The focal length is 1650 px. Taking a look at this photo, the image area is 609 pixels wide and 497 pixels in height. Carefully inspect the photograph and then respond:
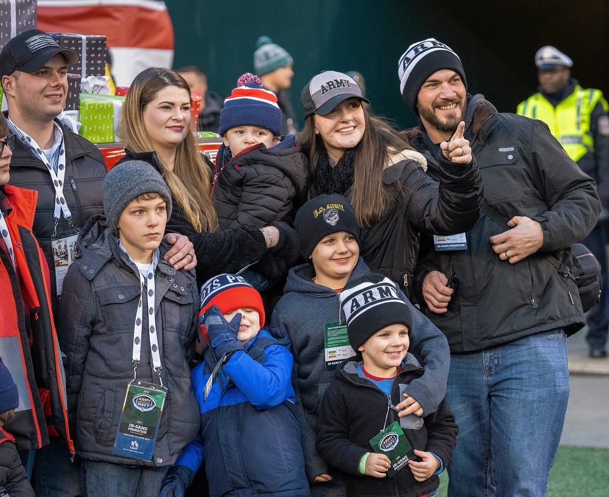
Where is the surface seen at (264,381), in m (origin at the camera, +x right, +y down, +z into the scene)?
(-0.16, 0.53, 6.59)

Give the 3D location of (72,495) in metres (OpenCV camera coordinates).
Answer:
(-0.96, 1.02, 6.84)

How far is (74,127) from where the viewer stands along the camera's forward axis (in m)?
8.48

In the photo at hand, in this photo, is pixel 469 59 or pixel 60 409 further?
pixel 469 59

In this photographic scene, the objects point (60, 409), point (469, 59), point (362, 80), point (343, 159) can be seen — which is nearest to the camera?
point (60, 409)

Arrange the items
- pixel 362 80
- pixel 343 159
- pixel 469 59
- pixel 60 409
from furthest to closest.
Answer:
pixel 469 59 → pixel 362 80 → pixel 343 159 → pixel 60 409

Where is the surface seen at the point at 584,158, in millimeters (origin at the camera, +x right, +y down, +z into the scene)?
(2769, -893, 16328)

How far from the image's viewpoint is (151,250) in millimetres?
6945

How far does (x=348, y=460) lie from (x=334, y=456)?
9 cm

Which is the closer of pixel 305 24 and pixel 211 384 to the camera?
pixel 211 384

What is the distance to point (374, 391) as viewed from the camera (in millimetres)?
6559

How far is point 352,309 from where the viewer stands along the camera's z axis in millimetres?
6734

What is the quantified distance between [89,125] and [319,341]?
2.32 metres

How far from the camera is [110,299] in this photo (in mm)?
6582

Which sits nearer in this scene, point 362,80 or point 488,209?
point 488,209

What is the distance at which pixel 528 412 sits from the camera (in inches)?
279

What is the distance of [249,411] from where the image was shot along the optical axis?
22.2ft

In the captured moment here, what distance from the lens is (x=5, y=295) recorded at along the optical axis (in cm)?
622

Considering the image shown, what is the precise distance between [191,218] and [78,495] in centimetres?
132

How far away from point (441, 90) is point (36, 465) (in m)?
2.41

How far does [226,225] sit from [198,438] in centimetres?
110

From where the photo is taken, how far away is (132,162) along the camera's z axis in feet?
22.5

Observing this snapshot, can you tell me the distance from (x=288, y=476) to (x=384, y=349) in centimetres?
63
